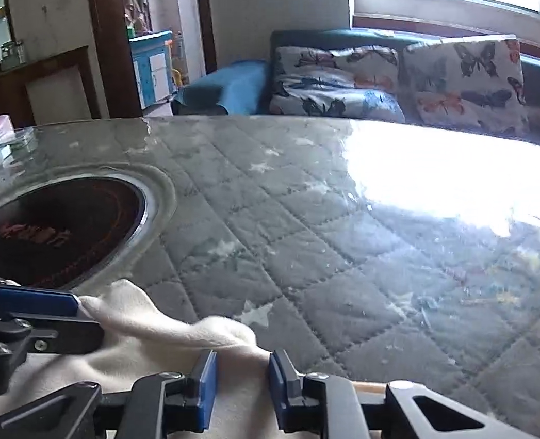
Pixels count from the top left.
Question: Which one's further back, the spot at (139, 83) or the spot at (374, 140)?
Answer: the spot at (139, 83)

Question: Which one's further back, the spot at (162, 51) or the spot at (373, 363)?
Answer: the spot at (162, 51)

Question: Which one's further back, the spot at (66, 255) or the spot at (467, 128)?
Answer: the spot at (467, 128)

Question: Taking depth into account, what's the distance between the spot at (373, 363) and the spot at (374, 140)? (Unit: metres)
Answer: approx. 0.34m

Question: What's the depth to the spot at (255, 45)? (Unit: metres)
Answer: approx. 2.01m

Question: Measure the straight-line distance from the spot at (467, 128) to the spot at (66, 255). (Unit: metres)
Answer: approx. 1.75m

